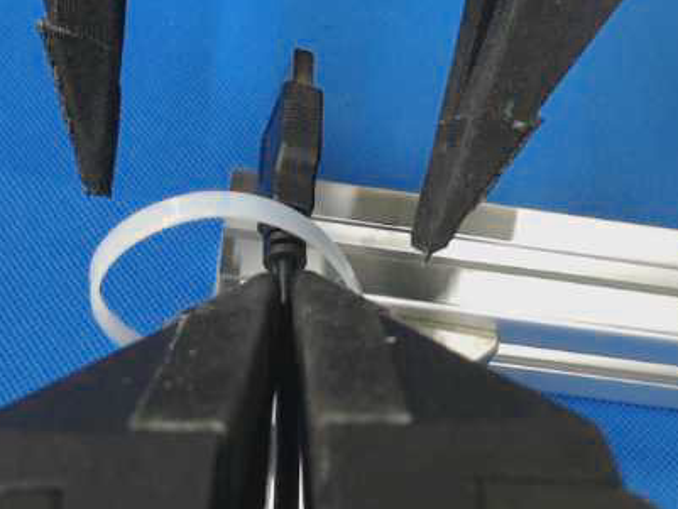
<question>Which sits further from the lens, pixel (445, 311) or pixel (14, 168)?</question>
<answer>pixel (14, 168)</answer>
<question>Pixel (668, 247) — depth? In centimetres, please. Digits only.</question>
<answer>23.6</answer>
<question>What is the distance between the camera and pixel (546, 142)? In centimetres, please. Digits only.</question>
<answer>29.2</answer>
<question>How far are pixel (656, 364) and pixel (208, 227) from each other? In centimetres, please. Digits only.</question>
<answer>10.4</answer>
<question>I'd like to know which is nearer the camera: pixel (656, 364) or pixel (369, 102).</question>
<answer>pixel (656, 364)</answer>
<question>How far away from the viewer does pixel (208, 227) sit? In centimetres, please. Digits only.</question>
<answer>25.8</answer>
